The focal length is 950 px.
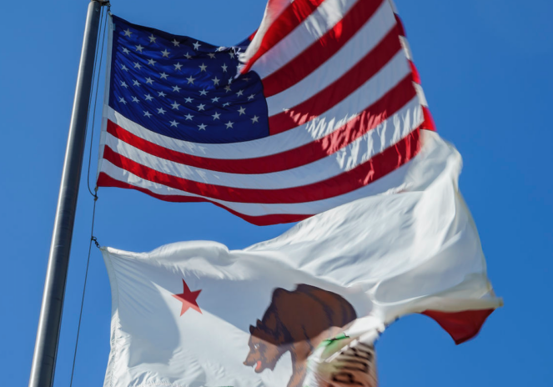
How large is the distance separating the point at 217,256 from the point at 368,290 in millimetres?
1737

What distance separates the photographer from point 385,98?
1199 centimetres

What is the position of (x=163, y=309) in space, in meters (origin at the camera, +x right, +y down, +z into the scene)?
(-1.20, 1.22, 9.94)

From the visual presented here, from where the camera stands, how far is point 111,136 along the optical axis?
11.0 m

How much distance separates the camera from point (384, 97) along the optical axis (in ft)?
39.4

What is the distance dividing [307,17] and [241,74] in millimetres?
1204

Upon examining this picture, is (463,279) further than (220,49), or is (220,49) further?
(220,49)

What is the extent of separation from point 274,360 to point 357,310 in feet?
3.56

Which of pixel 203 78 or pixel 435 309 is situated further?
pixel 203 78

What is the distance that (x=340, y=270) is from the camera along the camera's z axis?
10614 millimetres

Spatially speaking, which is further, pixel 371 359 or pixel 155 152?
pixel 155 152

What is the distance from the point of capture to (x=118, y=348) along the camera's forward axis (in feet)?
31.0

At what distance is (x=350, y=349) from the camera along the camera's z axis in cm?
962

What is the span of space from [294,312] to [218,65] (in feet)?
11.8

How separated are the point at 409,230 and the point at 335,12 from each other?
3450 millimetres

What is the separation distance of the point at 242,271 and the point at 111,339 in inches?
71.1

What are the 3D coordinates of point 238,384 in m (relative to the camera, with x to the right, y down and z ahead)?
(-0.38, 1.91, 9.41)

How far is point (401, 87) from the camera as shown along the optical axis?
1195 cm

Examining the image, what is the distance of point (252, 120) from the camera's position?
477 inches

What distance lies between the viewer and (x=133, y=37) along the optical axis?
11.6 metres

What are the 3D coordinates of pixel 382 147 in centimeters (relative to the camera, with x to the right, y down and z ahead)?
(129, -57, 1166)
